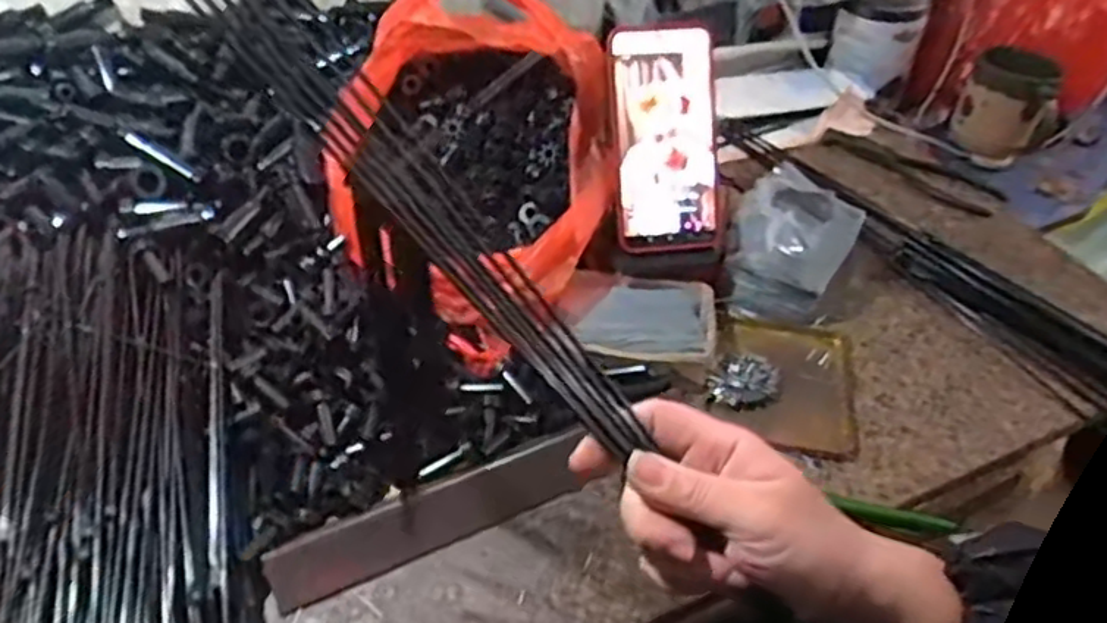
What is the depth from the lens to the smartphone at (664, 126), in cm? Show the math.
Opposite edges: (659, 27), (671, 252)
Physical size across the view ≈ 16.7 cm
Size in the image = √((671 - 659)² + (252 - 27)²) = 225 px
Focal length ≈ 850 px
Distance = focal length × physical size / size in the image = 850 × 16.7 / 225 = 63.1 cm
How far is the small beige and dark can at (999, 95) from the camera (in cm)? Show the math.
Opposite edges: (1028, 50), (989, 158)
Physical size across the view ≈ 12.1 cm
Size in the image = √((1028 - 989)² + (158 - 50)²) = 115 px
Distance = focal length × physical size / size in the image = 850 × 12.1 / 115 = 89.4 cm
